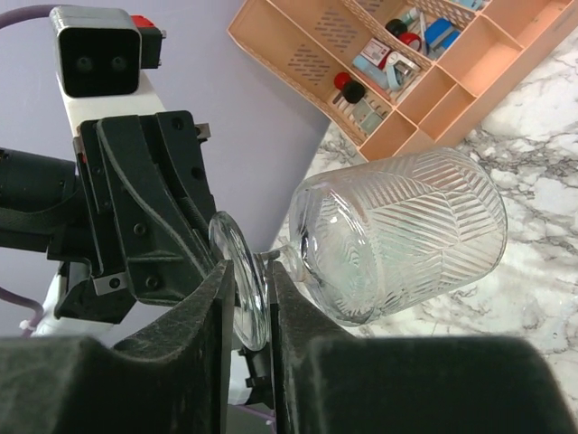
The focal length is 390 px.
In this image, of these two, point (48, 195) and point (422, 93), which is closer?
point (48, 195)

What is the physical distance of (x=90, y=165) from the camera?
7.99 inches

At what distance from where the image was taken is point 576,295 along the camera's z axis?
445mm

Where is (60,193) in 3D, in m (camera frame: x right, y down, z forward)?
(-0.156, -0.016, 0.257)

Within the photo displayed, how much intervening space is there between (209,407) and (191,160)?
15.8 centimetres

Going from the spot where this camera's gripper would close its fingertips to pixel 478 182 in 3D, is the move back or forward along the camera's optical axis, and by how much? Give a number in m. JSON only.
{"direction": "forward", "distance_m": 0.020}

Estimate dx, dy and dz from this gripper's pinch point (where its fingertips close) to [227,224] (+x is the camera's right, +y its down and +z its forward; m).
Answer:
(-0.012, -0.017, 0.013)

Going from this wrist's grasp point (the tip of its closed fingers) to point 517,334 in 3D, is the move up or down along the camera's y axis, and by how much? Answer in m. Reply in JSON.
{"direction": "down", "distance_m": 0.119}

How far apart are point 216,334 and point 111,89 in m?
0.19

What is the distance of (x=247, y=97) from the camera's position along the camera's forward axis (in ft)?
2.47

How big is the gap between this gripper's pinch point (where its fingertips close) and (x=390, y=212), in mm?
57

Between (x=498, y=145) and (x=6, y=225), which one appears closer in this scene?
(x=6, y=225)

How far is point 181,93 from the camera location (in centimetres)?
67.8

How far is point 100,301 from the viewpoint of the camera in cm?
31.2

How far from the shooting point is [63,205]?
0.846 feet

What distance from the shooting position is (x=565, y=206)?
1.575ft

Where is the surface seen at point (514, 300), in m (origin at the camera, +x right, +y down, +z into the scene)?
(0.272, 0.101, 0.487)

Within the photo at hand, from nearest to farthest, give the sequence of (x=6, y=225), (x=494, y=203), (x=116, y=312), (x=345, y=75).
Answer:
1. (x=494, y=203)
2. (x=6, y=225)
3. (x=116, y=312)
4. (x=345, y=75)

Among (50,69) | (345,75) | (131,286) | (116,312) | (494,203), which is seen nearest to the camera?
(494,203)

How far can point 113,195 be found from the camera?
0.20 meters

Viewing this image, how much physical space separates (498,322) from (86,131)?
19.55 inches

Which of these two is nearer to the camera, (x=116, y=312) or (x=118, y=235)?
(x=118, y=235)

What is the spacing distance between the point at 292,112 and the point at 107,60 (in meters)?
0.64

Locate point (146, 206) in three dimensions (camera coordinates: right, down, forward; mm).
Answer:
(-70, -5, 187)

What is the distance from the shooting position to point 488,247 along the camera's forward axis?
16.7 centimetres

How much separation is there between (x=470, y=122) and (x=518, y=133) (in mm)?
66

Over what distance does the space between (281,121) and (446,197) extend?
68.1 cm
